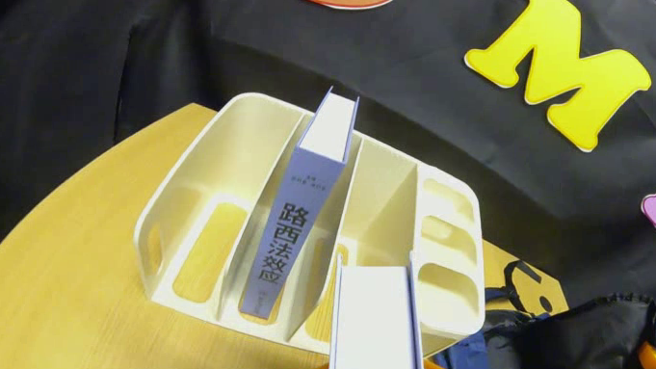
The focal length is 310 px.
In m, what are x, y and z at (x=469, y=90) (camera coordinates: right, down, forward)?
(0.252, -0.213, 0.506)

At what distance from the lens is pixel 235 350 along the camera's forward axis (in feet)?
0.84

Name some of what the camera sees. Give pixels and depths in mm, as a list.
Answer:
- book (299, 222): 218 mm
- bookshelf (433, 276): 294 mm

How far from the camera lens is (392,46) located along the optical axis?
0.50m

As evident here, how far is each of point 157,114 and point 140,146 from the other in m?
0.25

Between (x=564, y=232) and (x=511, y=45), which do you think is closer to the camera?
(x=511, y=45)

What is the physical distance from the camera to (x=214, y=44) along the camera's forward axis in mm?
551

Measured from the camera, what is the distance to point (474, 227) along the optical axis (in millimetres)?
336

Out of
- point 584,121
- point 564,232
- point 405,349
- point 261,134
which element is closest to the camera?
point 405,349

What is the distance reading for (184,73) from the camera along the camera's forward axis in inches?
23.95

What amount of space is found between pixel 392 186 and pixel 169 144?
0.40 metres

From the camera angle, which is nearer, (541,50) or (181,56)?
(541,50)

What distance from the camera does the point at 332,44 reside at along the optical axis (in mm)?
518

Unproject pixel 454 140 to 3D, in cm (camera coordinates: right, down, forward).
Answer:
(24.2, -10.7, 55.9)

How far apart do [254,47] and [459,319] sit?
0.61 meters

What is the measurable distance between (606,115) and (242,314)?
75.5cm

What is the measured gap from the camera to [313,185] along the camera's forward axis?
0.650 feet

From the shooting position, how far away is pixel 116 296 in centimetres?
25.0
